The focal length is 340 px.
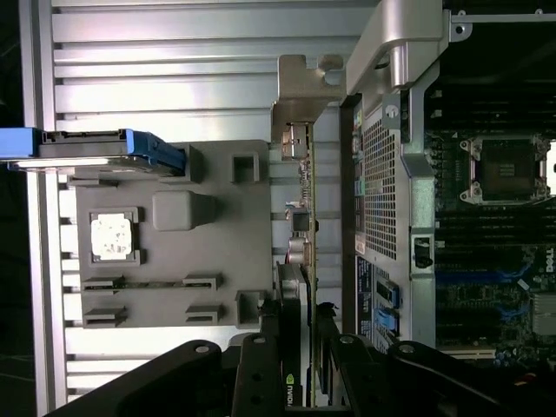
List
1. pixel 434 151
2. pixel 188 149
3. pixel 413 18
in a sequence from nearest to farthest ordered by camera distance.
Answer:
pixel 413 18 < pixel 188 149 < pixel 434 151

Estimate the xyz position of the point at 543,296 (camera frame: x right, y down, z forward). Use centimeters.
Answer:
(28.9, 9.1, 36.7)

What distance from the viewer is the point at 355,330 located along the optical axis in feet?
1.229

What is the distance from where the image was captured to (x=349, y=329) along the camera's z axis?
37.5cm

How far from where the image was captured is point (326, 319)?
140mm

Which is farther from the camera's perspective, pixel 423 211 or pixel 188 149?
pixel 188 149

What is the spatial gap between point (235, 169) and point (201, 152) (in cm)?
5.1

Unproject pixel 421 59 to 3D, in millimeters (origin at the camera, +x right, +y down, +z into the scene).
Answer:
(94, -100, 221)

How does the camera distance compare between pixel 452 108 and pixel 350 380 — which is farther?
pixel 452 108

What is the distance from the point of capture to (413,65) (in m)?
0.222

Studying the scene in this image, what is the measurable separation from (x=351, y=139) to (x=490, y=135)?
15.1 cm

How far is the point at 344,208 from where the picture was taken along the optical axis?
373 mm

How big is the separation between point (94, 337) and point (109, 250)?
11.3 cm

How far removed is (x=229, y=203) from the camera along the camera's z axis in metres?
0.385

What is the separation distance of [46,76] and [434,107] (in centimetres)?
43.3

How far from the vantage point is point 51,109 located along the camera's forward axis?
15.26 inches

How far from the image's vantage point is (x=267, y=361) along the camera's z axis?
0.309 ft

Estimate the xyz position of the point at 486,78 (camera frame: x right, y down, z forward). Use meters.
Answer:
(0.218, -0.139, 0.351)

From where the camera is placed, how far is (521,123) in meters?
0.365

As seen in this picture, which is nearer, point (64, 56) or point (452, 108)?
point (452, 108)

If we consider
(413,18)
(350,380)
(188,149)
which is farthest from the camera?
(188,149)

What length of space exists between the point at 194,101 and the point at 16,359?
55.94 inches

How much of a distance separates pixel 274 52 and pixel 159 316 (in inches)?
12.81
